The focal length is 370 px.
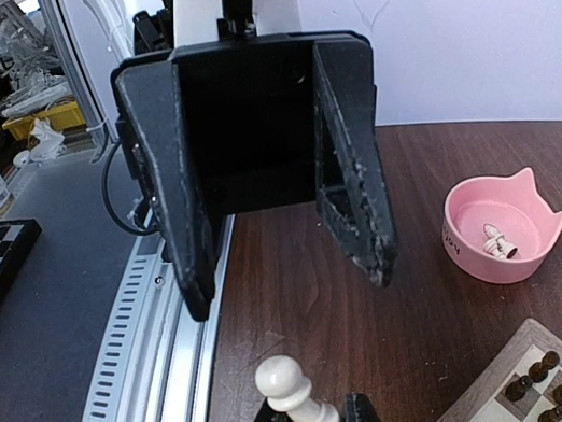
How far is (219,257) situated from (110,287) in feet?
0.451

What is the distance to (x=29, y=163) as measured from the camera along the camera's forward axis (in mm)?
673

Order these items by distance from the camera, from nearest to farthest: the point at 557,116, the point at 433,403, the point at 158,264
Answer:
the point at 433,403
the point at 158,264
the point at 557,116

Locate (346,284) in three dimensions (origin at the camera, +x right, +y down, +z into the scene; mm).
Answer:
(64, 73, 352)

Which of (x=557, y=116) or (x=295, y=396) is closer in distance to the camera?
(x=295, y=396)

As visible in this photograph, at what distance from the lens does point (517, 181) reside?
1.163ft

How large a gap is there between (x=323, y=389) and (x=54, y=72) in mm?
852

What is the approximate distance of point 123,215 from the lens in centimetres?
48.3

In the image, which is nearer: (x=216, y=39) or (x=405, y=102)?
(x=216, y=39)

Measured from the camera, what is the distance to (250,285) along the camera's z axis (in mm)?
370

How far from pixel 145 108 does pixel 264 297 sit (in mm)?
286

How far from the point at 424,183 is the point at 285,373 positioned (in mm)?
413

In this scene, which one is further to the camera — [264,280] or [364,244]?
[264,280]

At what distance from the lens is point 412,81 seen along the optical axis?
22.06 inches

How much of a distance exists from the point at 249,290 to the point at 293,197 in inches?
9.17

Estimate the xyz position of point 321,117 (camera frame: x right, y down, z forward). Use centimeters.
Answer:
(1.3, -3.1, 11.8)

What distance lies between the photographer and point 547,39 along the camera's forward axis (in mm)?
468

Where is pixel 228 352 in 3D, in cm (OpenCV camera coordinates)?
(-4.9, 12.9, 31.7)

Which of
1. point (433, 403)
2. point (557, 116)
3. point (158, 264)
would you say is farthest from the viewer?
point (557, 116)

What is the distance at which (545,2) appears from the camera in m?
0.426

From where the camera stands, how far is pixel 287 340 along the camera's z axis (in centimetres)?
31.9

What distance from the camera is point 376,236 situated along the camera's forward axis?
0.256 ft

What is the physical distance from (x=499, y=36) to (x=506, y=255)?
1.320 feet
